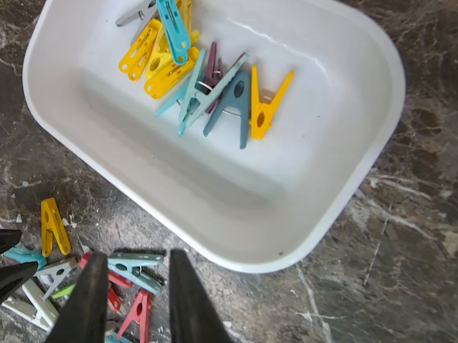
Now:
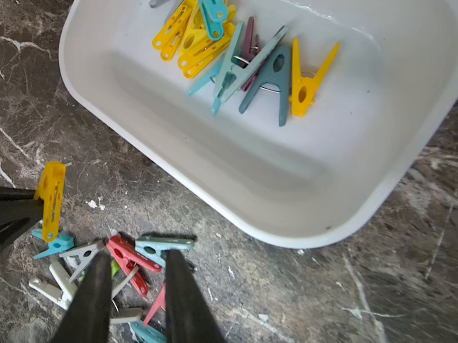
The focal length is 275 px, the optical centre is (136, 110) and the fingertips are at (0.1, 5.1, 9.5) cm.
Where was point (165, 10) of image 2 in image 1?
[131, 31]
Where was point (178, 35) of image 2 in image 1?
[145, 56]
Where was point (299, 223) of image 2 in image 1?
[256, 246]
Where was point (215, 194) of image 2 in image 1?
[176, 218]
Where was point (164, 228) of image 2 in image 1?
[135, 244]
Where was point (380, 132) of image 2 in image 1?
[328, 158]
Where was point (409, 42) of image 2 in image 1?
[352, 76]
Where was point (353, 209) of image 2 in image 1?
[305, 233]
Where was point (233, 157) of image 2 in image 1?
[198, 176]
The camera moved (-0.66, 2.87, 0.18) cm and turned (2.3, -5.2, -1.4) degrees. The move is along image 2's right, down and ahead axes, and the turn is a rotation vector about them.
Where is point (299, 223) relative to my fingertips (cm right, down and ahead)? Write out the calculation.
Match in image 1: (256, 246)
Lens distortion: small
Without the rotation = (256, 246) rotated by (-2.3, 5.2, 1.4) degrees = (286, 270)
Disparity in y = 270 - 223 = 47 px
Pixels from centre = 270 - 110 = 160 px
Depth = (focal length * move down - pixels from centre * move ahead) / disparity = (275 * 2.87 - 160 * 0.18) / 47 = (789.25 - 28.8) / 47 = 760.45 / 47 = 16.2 cm
Right of the camera ~ 9.6 cm
Down from the camera ~ 6.2 cm
From the fingertips = (right, down, depth) - fingertips = (9.6, 6.2, 16.2) - (0.1, 5.1, 9.5) = (9.5, 1.1, 6.7) cm
Between the fingers? no
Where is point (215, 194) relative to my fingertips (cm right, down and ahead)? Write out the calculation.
Match in image 1: (176, 218)
Lens distortion: small
Without the rotation = (176, 218) rotated by (-2.3, 5.2, 1.4) degrees = (200, 234)
Disparity in y = 234 - 194 = 40 px
Pixels from centre = 234 - 110 = 124 px
Depth = (focal length * move down - pixels from centre * move ahead) / disparity = (275 * 2.87 - 124 * 0.18) / 40 = (789.25 - 22.32) / 40 = 766.93 / 40 = 19.2 cm
Right of the camera ~ 5.5 cm
Down from the camera ~ 5.5 cm
From the fingertips = (right, down, depth) - fingertips = (5.5, 5.5, 19.2) - (0.1, 5.1, 9.5) = (5.4, 0.4, 9.7) cm
Between the fingers? no
